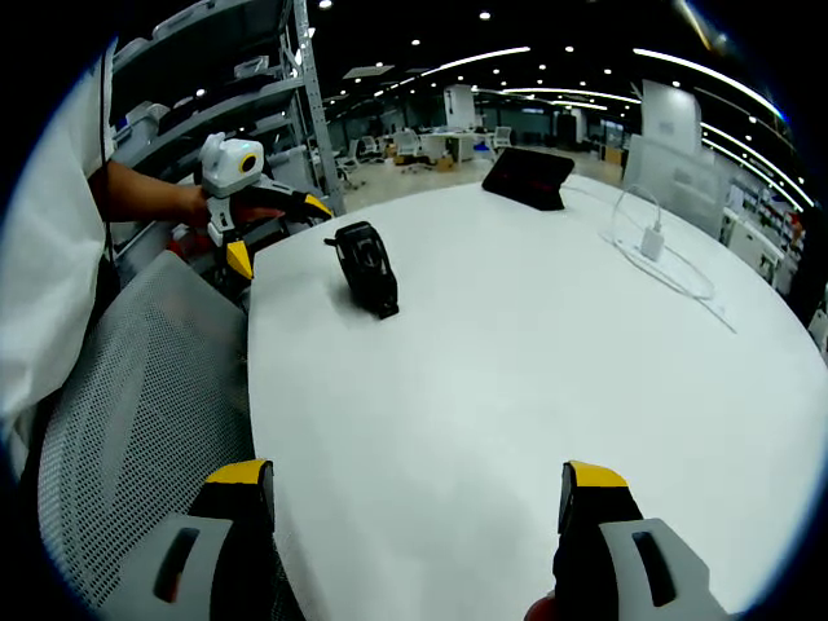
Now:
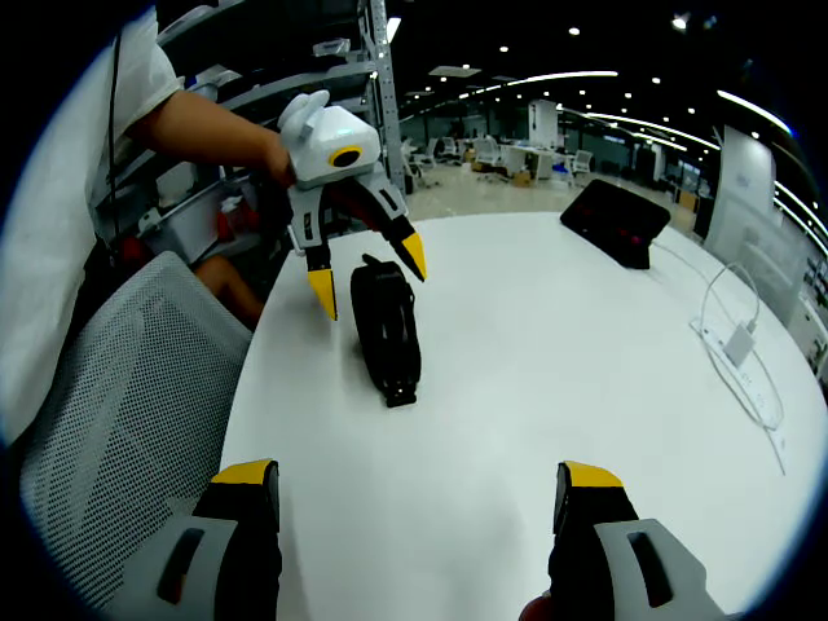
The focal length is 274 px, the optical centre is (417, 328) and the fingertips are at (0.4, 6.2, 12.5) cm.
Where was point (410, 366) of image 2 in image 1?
[390, 290]
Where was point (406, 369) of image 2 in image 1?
[387, 292]
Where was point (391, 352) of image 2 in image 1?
[374, 283]
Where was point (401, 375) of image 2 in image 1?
[384, 297]
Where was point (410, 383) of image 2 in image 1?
[392, 299]
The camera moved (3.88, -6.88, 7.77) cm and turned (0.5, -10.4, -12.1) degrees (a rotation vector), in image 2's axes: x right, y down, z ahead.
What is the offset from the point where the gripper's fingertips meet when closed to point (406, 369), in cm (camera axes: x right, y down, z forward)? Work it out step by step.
Match in image 1: (387, 292)
Lens distortion: small
Without the rotation = (387, 292) rotated by (-0.5, 10.4, 12.1) degrees = (444, 294)
Shift in y = 294 - 369 = -75 px
Pixels from centre = 294 - 328 = -34 px
Depth = (focal length * move down - pixels from centre * move ahead) / shift = (274 * (-6.88) - (-34) * 7.77) / (-75) = (-1885.12 - (-264.18)) / (-75) = -1620.94 / (-75) = 21.6 cm
Right of the camera = (x - centre x) * depth / focal length = (406 - 417) * 21.6 / 274 = -0.9 cm
Down from the camera = (y - centre y) * depth / focal length = (369 - 328) * 21.6 / 274 = 3.2 cm
Offset = (right, down, depth) - fingertips = (-0.9, 3.2, 21.6) - (0.4, 6.2, 12.5) = (-1.3, -3.0, 9.1) cm
Between the fingers? no
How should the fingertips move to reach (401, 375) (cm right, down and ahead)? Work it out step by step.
Match in image 1: (384, 297)
Lens distortion: small
Without the rotation = (384, 297) rotated by (-0.5, 10.4, 12.1) degrees = (441, 299)
Shift in y = 299 - 375 = -76 px
Pixels from centre = 299 - 328 = -29 px
Depth = (focal length * move down - pixels from centre * move ahead) / shift = (274 * (-6.88) - (-29) * 7.77) / (-76) = (-1885.12 - (-225.33)) / (-76) = -1659.79 / (-76) = 21.8 cm
Right of the camera = (x - centre x) * depth / focal length = (401 - 417) * 21.8 / 274 = -1.3 cm
Down from the camera = (y - centre y) * depth / focal length = (375 - 328) * 21.8 / 274 = 3.7 cm
Offset = (right, down, depth) - fingertips = (-1.3, 3.7, 21.8) - (0.4, 6.2, 12.5) = (-1.7, -2.5, 9.3) cm
Between the fingers? no
